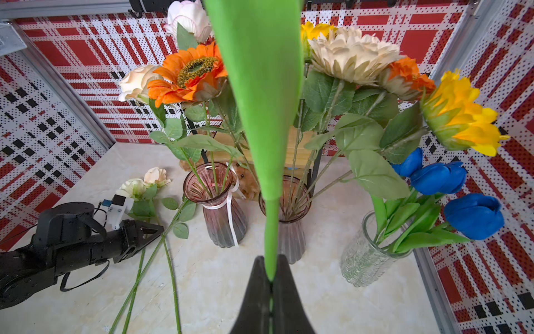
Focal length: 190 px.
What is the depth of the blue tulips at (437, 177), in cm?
23.6
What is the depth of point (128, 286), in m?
0.46
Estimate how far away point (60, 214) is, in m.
0.34
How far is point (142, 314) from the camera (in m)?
0.42
